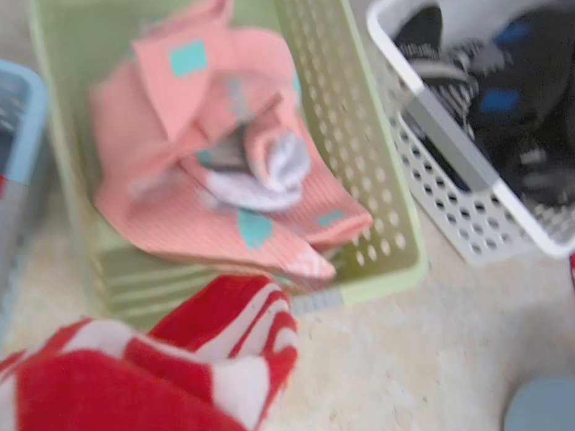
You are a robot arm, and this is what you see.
the camera and point (x=340, y=4) less than 70 cm apart? True or false?
True.
For point (x=331, y=36) and point (x=256, y=264), which is farther from the camera?
Point (x=331, y=36).
Range to point (x=59, y=0)? Roughly is fine.
32 cm.
Depth-wise, point (x=203, y=7) or point (x=336, y=387): which comes first?
Point (x=203, y=7).
depth of point (x=5, y=114)
Roughly is fine.
25 cm.
